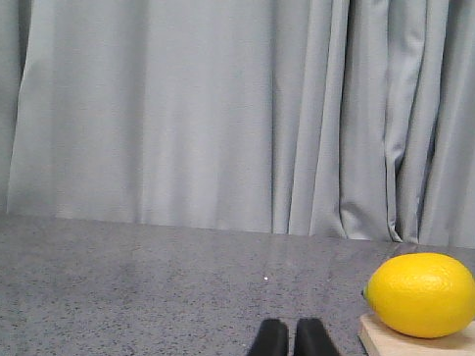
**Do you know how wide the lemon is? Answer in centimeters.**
7.2 centimetres

